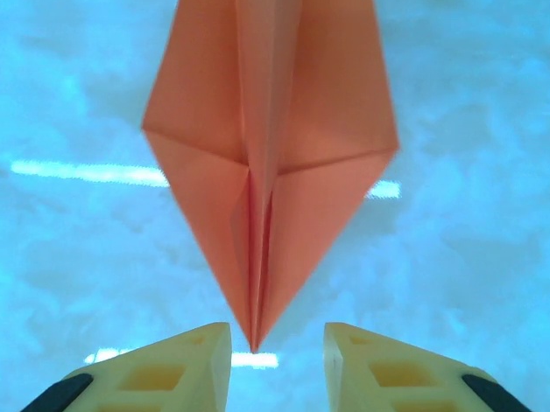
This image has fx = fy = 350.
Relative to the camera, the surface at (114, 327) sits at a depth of seven inches.
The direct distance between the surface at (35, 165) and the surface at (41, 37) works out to two inches.
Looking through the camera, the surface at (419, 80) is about six inches away.
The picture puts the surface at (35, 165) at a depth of six inches.
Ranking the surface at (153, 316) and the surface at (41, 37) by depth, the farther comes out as the surface at (153, 316).
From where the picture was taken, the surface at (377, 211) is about seven inches away.
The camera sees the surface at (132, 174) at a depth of seven inches.
